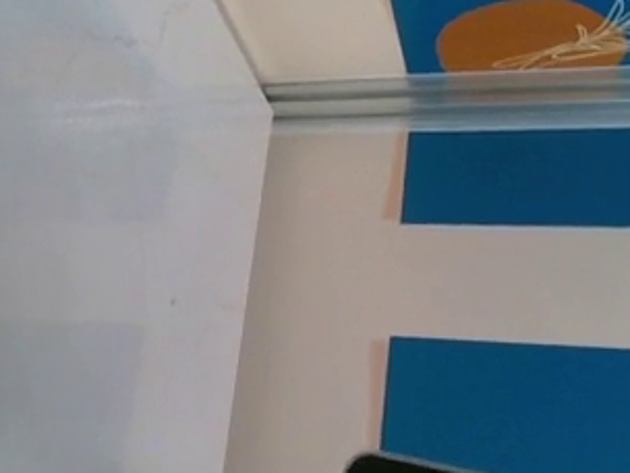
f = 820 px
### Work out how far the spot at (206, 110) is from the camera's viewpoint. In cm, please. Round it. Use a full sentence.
Along the camera's viewing axis, the spot at (206, 110) is 65 centimeters out.

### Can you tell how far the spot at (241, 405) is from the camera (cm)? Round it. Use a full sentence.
Looking through the camera, the spot at (241, 405) is about 76 centimeters away.

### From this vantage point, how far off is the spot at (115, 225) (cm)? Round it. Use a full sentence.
From where the picture was taken, the spot at (115, 225) is about 50 centimeters away.

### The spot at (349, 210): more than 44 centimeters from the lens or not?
yes

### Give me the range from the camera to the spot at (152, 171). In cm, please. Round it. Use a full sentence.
The spot at (152, 171) appears at a camera distance of 56 centimeters.

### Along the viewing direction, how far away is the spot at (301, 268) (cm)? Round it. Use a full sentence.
From where the picture was taken, the spot at (301, 268) is about 81 centimeters away.

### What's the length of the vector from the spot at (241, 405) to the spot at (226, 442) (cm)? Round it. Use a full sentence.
The vector from the spot at (241, 405) to the spot at (226, 442) has a length of 4 centimeters.

